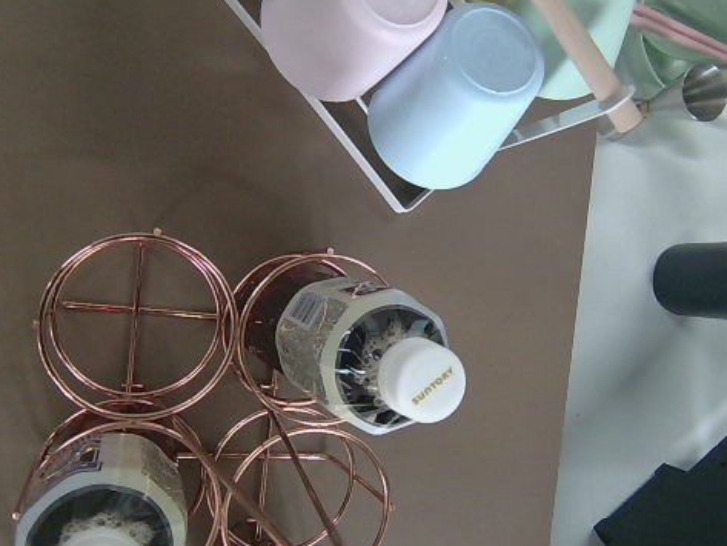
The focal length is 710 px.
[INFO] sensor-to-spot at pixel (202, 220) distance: 17.8 in
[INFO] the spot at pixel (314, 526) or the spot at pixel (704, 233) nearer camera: The spot at pixel (314, 526)
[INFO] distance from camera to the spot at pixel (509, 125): 13.9 in
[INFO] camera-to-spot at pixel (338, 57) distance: 13.6 in
